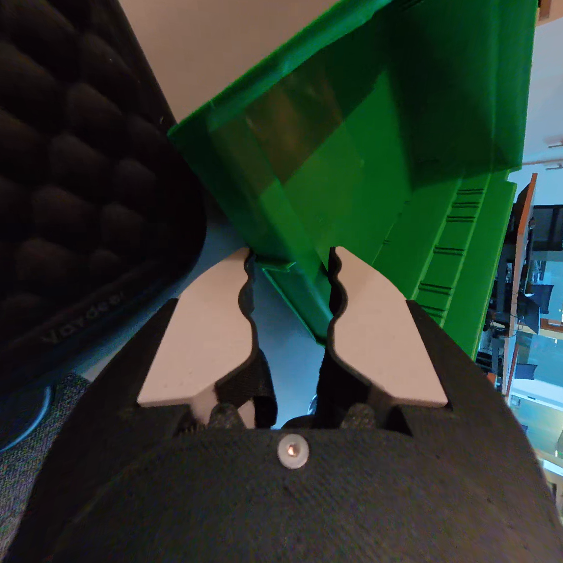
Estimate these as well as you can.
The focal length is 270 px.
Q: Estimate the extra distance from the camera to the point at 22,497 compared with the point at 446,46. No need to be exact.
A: about 0.49 meters
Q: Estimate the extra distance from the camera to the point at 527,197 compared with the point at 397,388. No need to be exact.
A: about 1.73 meters
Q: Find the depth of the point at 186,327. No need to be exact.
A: about 0.08 meters
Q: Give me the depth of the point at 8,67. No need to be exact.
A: about 0.07 meters
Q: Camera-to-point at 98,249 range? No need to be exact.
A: about 0.09 meters
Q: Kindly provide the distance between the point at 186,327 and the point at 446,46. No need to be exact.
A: about 0.31 meters
